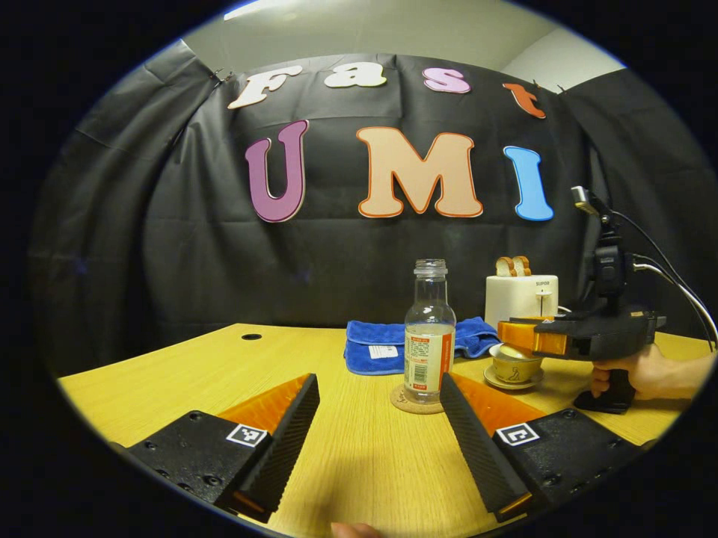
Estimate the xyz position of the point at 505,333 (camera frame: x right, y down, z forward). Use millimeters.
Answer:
(194, 98, 264)

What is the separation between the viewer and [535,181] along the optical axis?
59.5 cm

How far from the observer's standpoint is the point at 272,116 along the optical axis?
64.6 cm

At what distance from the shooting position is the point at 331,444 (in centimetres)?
18.6

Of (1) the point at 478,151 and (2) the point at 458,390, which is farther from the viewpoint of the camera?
(1) the point at 478,151

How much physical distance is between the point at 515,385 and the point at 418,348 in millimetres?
156

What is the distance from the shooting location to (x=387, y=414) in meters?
0.248

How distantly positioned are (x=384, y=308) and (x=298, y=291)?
263 millimetres

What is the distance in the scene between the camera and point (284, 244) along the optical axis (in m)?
0.677

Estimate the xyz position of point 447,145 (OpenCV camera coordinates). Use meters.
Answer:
(0.259, -0.428, 0.598)

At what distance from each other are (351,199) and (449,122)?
451 mm

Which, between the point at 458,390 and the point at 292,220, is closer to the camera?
the point at 458,390

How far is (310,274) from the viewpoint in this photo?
68.4cm

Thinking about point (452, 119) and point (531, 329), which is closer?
point (531, 329)

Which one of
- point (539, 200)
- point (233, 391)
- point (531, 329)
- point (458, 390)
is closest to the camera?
point (458, 390)

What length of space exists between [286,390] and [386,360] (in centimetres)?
31.8

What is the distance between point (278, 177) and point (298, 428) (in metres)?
0.678

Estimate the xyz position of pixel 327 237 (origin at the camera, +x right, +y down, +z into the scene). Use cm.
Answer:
(-8.9, -10.1, 65.9)

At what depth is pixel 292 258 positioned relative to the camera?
2.235 ft

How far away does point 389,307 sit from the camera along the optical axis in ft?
2.212

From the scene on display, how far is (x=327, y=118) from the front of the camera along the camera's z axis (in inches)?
24.89

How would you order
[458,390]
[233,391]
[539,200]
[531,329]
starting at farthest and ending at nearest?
[539,200]
[233,391]
[531,329]
[458,390]

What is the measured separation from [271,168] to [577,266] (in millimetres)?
1085
